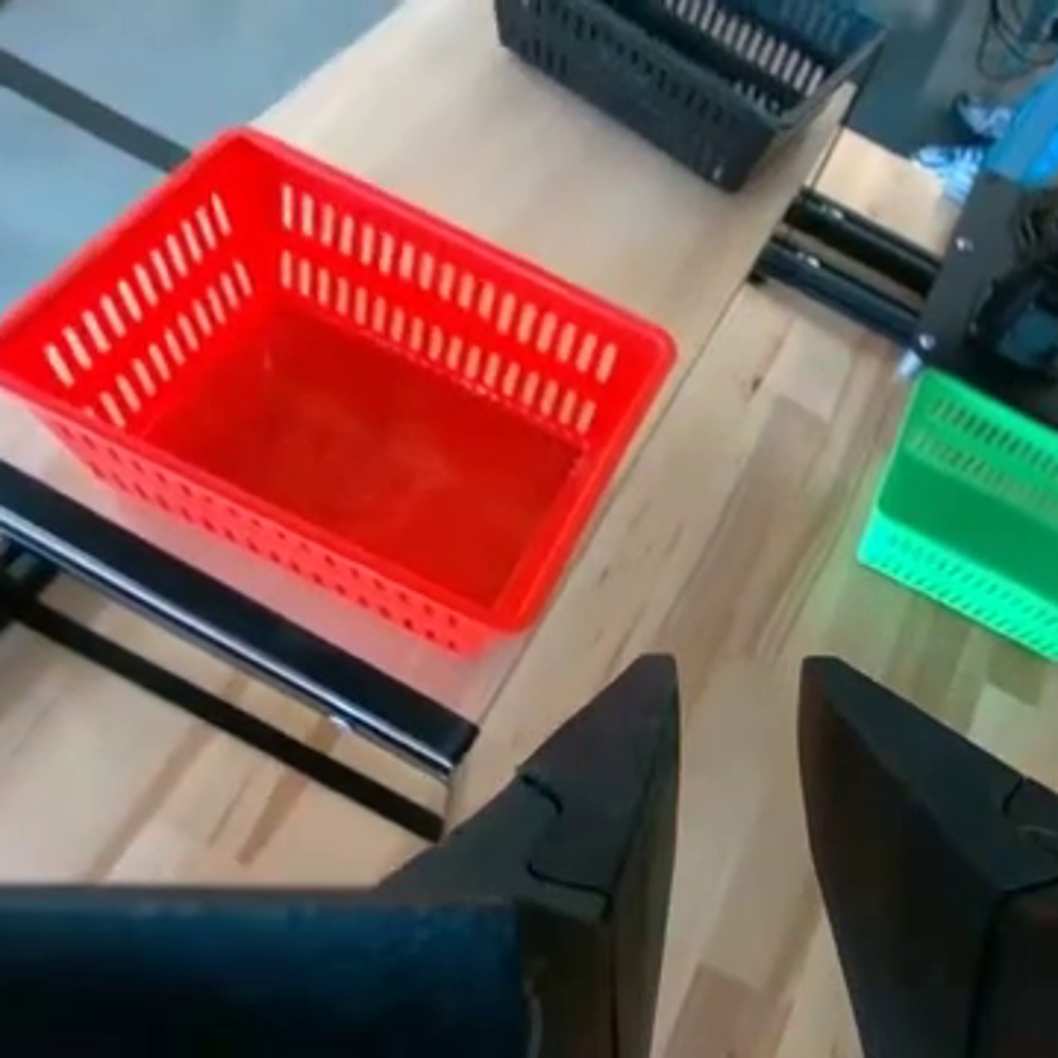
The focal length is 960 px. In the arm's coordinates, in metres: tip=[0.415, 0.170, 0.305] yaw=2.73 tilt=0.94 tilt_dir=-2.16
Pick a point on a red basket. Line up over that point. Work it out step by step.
Red basket: at (330, 380)
Going straight down, the gripper lands at: (501, 1017)
Error right in the picture: about -0.089 m
Error up in the picture: about 0.179 m
Picture right, in the arm's axes = (cos(yaw), sin(yaw)) = (cos(2.73), sin(2.73)) = (-0.916, 0.400)
Picture up, in the arm's axes = (-sin(yaw), cos(yaw)) = (-0.400, -0.916)
Move = error right * picture right + error up * picture up = -0.089 * (-0.916, 0.400) + 0.179 * (-0.400, -0.916) = (0.010, -0.200) m
Target = tip + move = (0.415, 0.170) + (0.010, -0.200) = (0.425, -0.030) m
Distance to move = sqrt(0.010^2 + (-0.200)^2) = 0.200 m
Lined up before the move (within 0.02 m)? 0.200 >= 0.02, so no
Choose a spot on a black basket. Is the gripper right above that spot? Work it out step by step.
Black basket: at (692, 98)
Going straight down, the gripper lands at: (501, 1017)
Error right in the picture: about 0.030 m
Error up in the picture: about 0.321 m
Picture right, in the arm's axes = (cos(yaw), sin(yaw)) = (cos(2.73), sin(2.73)) = (-0.916, 0.400)
Picture up, in the arm's axes = (-sin(yaw), cos(yaw)) = (-0.400, -0.916)
Move = error right * picture right + error up * picture up = 0.030 * (-0.916, 0.400) + 0.321 * (-0.400, -0.916) = (-0.156, -0.282) m
Target = tip + move = (0.415, 0.170) + (-0.156, -0.282) = (0.259, -0.112) m
Distance to move = sqrt((-0.156)^2 + (-0.282)^2) = 0.322 m
Lined up (within 0.02 m)? 0.322 >= 0.02, so no
